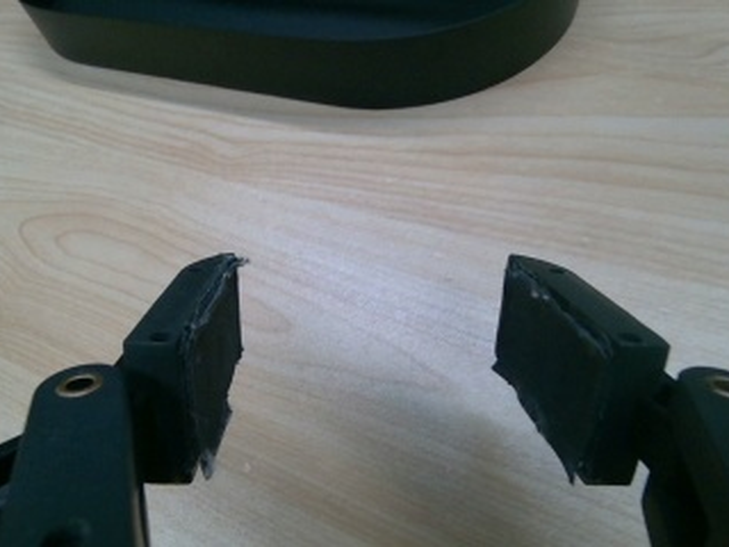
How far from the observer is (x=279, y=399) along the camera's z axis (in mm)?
134

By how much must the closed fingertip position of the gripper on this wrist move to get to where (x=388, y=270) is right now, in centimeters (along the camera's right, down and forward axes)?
(0.6, -0.8, 4.0)

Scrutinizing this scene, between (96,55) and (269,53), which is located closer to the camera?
(269,53)

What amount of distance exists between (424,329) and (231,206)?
0.084m

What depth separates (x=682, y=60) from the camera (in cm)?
18.6

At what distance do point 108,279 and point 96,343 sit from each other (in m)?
0.024

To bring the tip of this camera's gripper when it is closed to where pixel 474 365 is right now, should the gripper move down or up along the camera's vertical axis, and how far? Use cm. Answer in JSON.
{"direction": "down", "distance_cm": 1.8}

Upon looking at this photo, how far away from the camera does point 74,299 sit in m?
0.162

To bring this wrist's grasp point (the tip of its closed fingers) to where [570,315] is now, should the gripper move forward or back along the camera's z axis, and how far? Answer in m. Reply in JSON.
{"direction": "back", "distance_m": 0.033}

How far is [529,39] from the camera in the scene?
0.184m

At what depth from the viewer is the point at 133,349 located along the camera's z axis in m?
0.067

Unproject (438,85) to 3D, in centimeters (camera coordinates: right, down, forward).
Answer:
(2.7, -6.9, 18.4)

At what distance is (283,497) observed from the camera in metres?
0.120

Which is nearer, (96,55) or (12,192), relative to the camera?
(12,192)

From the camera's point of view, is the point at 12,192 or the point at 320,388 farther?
the point at 12,192

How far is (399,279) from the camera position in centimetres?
15.0

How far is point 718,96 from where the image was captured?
0.571 ft

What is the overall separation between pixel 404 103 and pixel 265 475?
13.9cm

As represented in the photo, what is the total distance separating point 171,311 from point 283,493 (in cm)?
6.7

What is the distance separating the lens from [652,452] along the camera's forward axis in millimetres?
72

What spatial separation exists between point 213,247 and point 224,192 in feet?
0.082

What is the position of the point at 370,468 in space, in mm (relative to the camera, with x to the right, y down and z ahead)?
(1, 48, 122)

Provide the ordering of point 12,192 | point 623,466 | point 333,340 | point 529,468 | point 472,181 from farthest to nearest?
1. point 12,192
2. point 472,181
3. point 333,340
4. point 529,468
5. point 623,466

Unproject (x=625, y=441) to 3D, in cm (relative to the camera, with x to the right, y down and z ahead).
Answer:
(3.8, 2.4, 7.5)

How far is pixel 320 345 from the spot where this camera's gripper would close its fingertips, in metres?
0.035

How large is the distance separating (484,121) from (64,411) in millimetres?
164

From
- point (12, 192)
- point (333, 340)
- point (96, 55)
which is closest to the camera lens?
point (333, 340)
